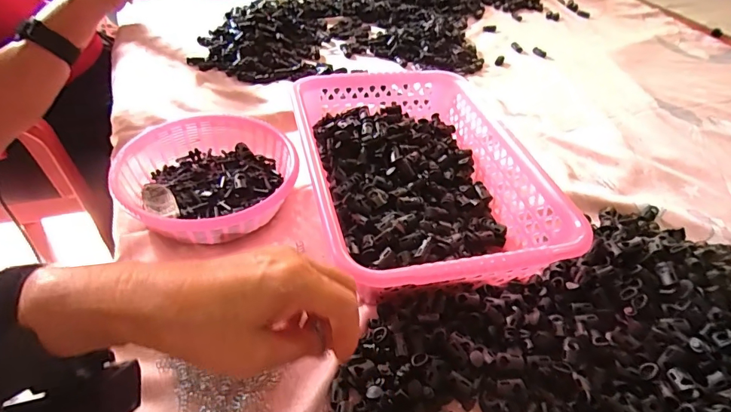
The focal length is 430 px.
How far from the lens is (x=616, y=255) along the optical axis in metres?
0.383

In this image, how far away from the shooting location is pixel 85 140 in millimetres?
680

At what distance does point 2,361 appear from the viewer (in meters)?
0.226

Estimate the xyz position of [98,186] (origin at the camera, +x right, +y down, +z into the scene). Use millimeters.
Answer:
(-441, -32, 708)

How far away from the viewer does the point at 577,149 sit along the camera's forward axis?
0.575m

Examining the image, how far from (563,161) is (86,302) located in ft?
1.719

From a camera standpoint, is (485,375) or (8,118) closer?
(485,375)

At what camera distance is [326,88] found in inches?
20.07

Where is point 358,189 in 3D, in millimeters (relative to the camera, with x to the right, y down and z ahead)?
(-7, -16, 436)

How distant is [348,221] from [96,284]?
8.50 inches

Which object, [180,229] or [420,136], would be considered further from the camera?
[420,136]

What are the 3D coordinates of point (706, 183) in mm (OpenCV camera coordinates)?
(422, -27, 530)

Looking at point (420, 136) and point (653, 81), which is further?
point (653, 81)

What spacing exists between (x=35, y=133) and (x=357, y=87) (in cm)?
43.8

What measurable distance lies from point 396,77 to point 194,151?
0.256 m

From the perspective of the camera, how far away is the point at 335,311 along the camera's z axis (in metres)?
0.260

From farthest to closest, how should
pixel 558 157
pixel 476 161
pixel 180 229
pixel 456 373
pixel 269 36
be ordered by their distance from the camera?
pixel 269 36 → pixel 558 157 → pixel 476 161 → pixel 180 229 → pixel 456 373

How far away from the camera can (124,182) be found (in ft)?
1.319

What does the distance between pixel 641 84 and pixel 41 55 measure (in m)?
0.887

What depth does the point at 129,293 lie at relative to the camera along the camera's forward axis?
8.62 inches

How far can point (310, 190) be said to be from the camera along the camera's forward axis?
462mm

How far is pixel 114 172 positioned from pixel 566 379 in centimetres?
41.1

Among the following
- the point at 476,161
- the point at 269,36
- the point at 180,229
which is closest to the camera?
the point at 180,229
